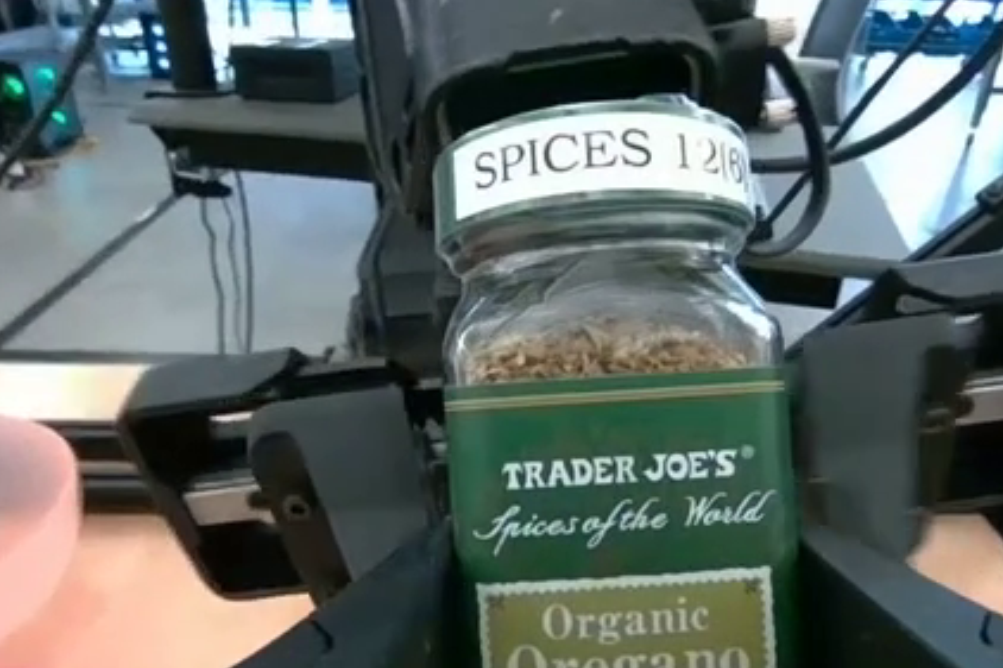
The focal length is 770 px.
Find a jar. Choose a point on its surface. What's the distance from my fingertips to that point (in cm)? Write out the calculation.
Where the fingertips would meet: pixel (614, 544), depth: about 11.0 cm
Jar: pixel (597, 208), depth: about 8.6 cm
Ahead = object depth - fingertip depth = 8.6 - 11.0 = -2.4 cm
Right of the fingertips: about -0.4 cm
Down from the fingertips: about -4.1 cm
Straight-line distance = sqrt(ahead^2 + right^2 + down^2) = sqrt((-2.4)^2 + (-0.4)^2 + (-4.1)^2) = 4.8 cm
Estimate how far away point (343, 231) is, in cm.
321.8
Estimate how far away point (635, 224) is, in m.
0.087
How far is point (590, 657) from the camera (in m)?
0.085
